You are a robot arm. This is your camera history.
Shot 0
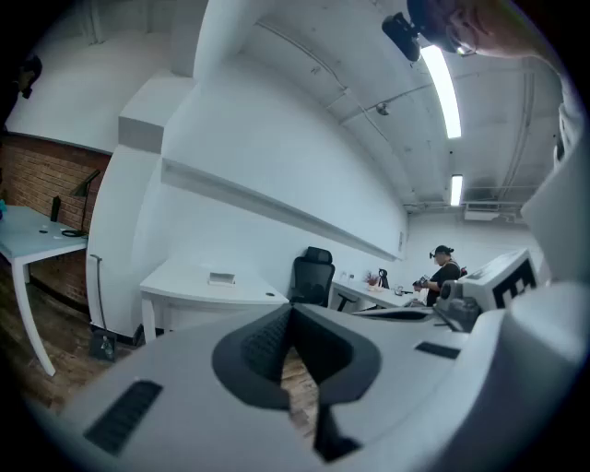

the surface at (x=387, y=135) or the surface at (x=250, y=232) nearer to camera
The surface at (x=250, y=232).
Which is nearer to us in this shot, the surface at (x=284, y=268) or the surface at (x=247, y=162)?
The surface at (x=247, y=162).
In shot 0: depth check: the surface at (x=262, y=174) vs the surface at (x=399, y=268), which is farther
The surface at (x=399, y=268).
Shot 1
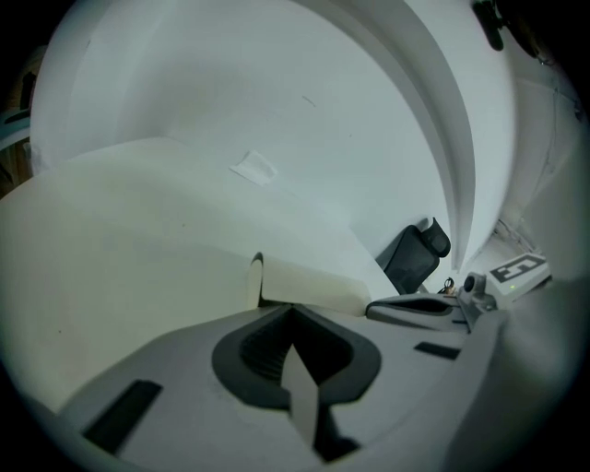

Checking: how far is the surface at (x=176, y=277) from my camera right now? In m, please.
0.09 m.
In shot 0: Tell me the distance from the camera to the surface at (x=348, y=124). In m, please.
1.74 m.
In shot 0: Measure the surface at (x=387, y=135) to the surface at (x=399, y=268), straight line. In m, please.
3.83 m.
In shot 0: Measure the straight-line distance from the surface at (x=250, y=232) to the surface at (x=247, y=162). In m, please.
0.61 m.
